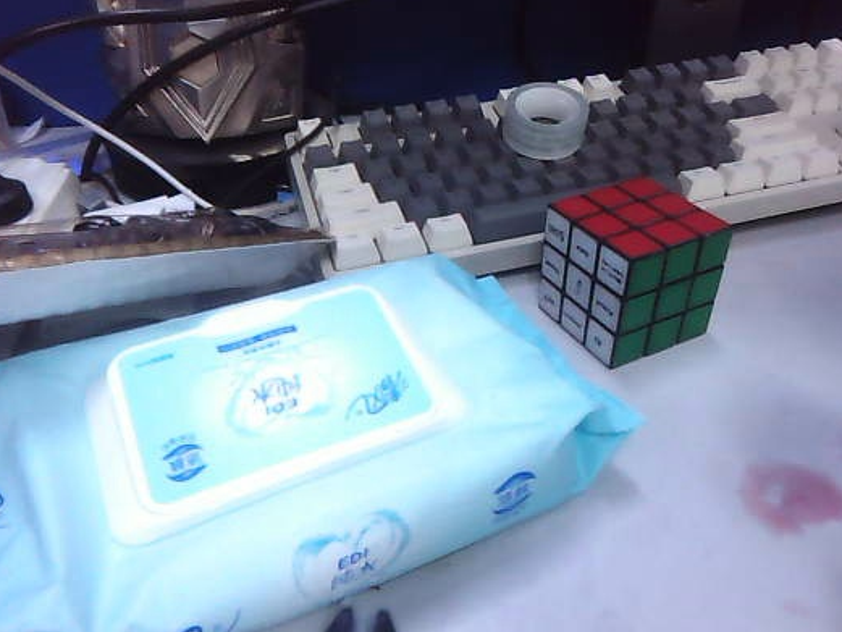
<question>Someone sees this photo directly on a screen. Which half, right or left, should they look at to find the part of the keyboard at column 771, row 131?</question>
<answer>right</answer>
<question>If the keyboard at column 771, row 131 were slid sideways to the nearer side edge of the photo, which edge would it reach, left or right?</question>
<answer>right</answer>
